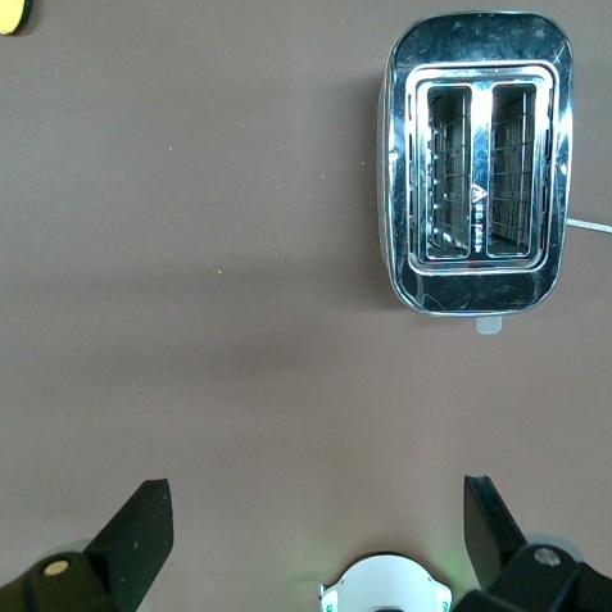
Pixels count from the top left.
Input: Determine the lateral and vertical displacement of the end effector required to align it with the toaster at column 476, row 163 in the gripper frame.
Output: 11.6cm right and 14.7cm up
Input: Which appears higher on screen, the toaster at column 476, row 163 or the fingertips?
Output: the toaster at column 476, row 163
